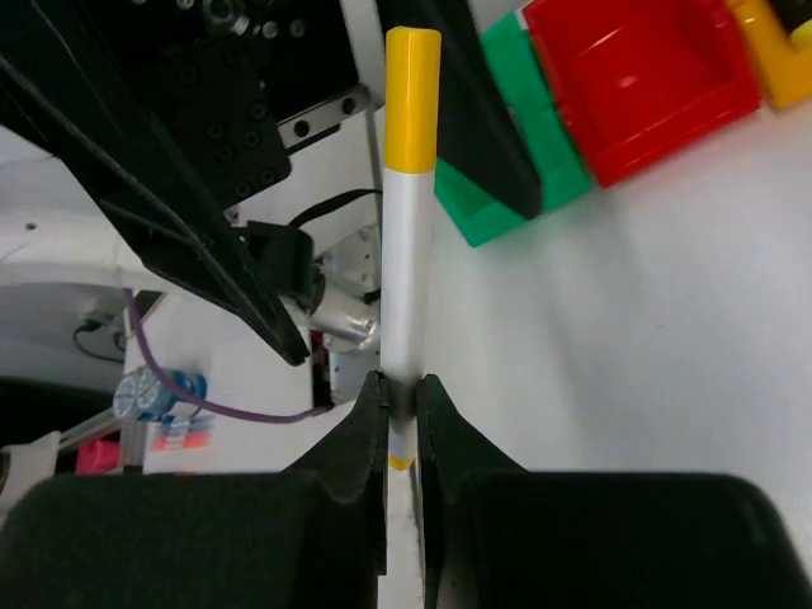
Operator: the yellow-capped marker located at 412,50, width
[cm] Use a full sentence.
Robot: From the image, the width of the yellow-capped marker located at 412,50 is estimated at 1.3 centimeters.
Operator: Give me the depth of the yellow-capped marker located at 412,50. [cm] Use a full sentence.
Robot: The camera sees the yellow-capped marker located at 412,50 at a depth of 10.8 centimeters.
Operator: Report the longest visible dimension of the yellow-capped marker located at 412,50. [cm] Use a full sentence.
Robot: At its longest, the yellow-capped marker located at 412,50 measures roughly 12.4 centimeters.
